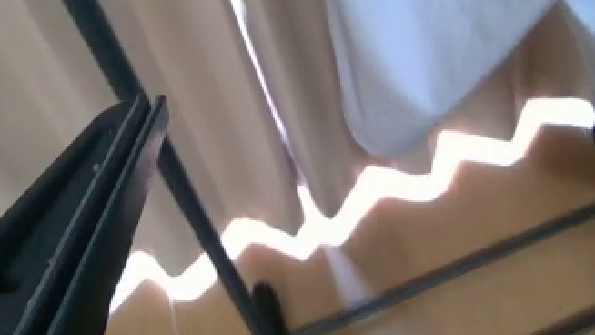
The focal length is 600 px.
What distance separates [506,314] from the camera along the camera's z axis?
34.51 inches

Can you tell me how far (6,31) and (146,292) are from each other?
526mm

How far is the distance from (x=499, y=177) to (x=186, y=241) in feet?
1.810

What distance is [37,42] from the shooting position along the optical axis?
0.691 m

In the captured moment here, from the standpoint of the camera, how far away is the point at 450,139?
955 millimetres

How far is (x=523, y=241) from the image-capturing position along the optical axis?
93.4 cm

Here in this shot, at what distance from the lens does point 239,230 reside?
0.981m

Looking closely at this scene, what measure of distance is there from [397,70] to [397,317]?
0.521m

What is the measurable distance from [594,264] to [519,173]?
20.1 centimetres

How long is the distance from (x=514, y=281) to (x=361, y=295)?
24.1cm

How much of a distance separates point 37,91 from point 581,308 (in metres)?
0.805

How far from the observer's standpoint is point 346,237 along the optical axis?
1.021 metres

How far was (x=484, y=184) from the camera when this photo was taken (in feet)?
3.341

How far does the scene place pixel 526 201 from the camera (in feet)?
3.208

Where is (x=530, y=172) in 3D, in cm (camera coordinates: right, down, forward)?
(41.0, 0.7, 101.2)

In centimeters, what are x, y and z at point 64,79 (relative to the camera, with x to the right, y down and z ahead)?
(-28.5, -11.0, 73.4)

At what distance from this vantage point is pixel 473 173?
3.400 ft

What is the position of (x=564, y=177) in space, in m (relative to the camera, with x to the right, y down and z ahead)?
(0.462, 0.017, 0.988)
